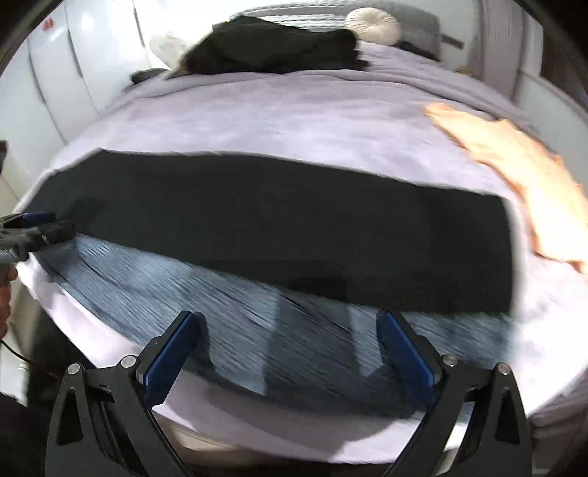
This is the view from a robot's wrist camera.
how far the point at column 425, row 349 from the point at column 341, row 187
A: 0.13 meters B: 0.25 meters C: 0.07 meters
A
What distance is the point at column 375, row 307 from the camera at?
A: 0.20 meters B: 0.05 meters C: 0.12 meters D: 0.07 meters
C
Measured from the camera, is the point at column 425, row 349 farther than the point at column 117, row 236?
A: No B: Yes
A
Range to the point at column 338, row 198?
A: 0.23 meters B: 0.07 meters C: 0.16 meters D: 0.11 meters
C
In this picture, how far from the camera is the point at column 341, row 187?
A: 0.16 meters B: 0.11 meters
A
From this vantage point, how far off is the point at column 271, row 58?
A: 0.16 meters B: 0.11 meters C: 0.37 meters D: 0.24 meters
C
